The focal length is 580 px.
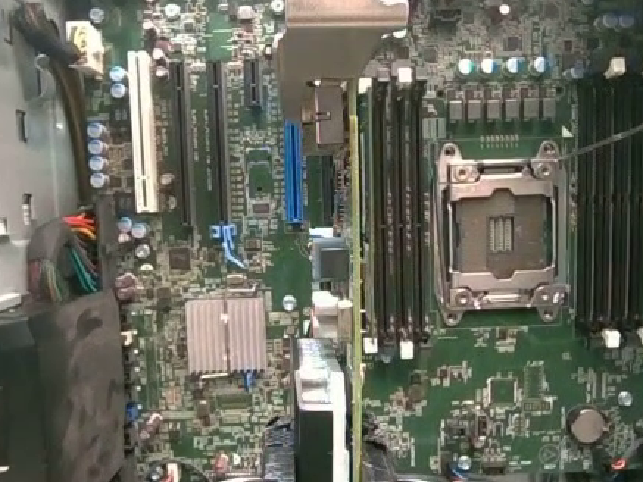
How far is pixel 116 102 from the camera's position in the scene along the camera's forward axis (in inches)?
12.61

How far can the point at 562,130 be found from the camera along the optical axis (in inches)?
13.09

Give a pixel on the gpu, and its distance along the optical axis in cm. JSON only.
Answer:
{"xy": [322, 407], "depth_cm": 12.2}

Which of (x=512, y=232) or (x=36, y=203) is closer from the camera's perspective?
(x=36, y=203)

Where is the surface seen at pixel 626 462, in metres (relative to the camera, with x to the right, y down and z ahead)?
(0.179, 0.130, 0.339)

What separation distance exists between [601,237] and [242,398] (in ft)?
0.73

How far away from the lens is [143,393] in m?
0.33

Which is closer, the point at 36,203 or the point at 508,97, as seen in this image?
the point at 36,203

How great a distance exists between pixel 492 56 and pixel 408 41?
4.7cm

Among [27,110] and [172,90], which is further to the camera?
[172,90]

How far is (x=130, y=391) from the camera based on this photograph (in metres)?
0.33

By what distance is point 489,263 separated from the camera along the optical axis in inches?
13.05

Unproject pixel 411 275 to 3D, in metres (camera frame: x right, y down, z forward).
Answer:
(0.050, 0.020, 0.330)

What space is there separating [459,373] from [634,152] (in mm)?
158

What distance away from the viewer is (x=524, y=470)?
1.122ft

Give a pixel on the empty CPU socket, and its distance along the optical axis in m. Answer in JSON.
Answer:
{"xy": [503, 227], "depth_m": 0.332}

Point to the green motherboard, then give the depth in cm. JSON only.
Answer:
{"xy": [489, 396], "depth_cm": 33.9}

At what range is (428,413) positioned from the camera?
1.107 feet

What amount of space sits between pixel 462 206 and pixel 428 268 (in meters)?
0.04

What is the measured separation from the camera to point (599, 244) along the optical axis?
0.33 m
